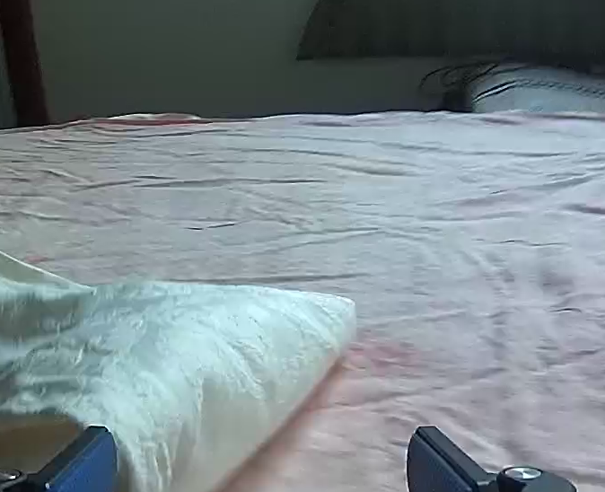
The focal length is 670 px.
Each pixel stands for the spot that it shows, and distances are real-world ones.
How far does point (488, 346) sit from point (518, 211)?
18.7cm

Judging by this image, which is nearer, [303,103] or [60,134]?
[60,134]

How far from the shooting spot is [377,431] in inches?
10.51

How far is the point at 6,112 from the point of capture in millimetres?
1628

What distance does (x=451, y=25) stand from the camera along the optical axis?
1.347 metres

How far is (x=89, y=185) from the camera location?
61.0cm

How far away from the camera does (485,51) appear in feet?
4.421

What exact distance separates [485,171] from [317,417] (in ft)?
1.183

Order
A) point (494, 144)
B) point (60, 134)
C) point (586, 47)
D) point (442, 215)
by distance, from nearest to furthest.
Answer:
point (442, 215) < point (494, 144) < point (60, 134) < point (586, 47)

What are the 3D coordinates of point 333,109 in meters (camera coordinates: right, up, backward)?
(0.071, 0.308, -1.507)

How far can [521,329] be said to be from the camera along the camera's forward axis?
1.094ft

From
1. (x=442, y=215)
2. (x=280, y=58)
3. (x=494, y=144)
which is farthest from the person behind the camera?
(x=280, y=58)

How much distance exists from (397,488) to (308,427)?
50mm

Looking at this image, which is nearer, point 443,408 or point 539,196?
point 443,408

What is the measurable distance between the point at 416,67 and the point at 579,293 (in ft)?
3.731

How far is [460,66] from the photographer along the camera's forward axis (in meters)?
1.338

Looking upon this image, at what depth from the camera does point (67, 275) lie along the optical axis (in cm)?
43.9

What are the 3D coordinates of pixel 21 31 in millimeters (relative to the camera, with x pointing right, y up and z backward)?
(-725, 568, -1588)

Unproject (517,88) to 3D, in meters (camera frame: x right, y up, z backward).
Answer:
(0.363, 0.268, -1.077)

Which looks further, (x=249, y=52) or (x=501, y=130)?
(x=249, y=52)

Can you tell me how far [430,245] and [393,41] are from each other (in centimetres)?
105.9

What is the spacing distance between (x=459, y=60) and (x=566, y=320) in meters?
1.131

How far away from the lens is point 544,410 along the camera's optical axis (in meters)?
0.270
